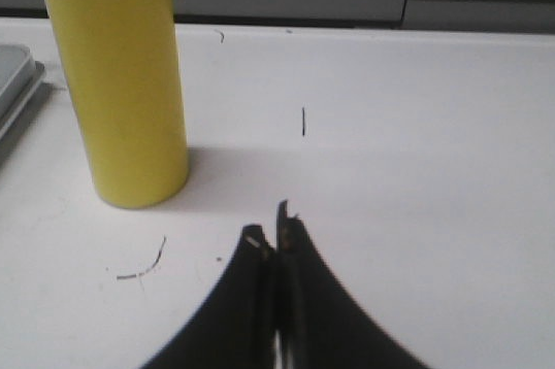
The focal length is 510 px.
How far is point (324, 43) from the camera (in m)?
0.506
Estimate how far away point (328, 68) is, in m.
0.468
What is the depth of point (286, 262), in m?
0.093
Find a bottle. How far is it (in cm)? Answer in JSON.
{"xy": [119, 58], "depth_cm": 25.9}
